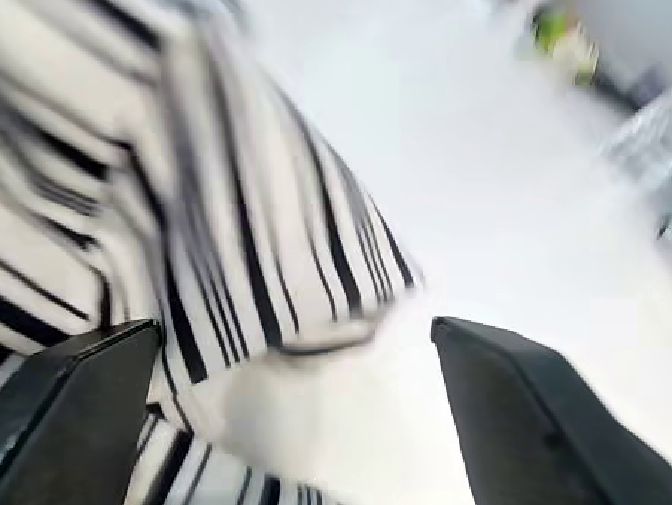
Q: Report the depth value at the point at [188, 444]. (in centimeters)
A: Estimated at 10.1 centimeters.
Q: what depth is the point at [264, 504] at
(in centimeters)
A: Looks like 10.2 centimeters.
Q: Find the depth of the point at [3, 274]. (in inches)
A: It's about 3.2 inches away.
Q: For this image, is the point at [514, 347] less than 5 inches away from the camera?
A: Yes
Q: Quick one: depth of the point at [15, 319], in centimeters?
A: Somewhere near 8.6 centimeters.
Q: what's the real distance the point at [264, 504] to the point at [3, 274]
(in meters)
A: 0.075 meters or so.
